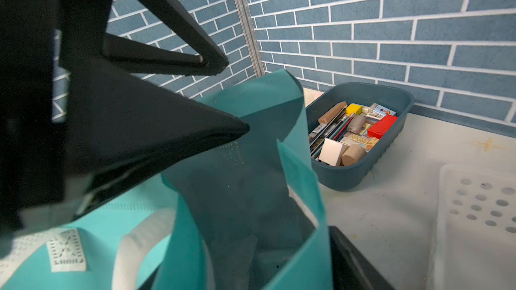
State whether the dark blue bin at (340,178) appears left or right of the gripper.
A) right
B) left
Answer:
A
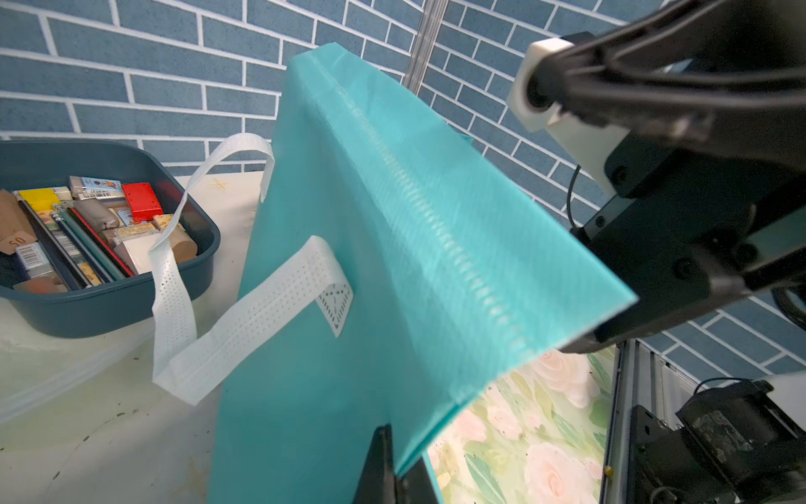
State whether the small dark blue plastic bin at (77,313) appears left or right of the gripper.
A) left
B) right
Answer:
A
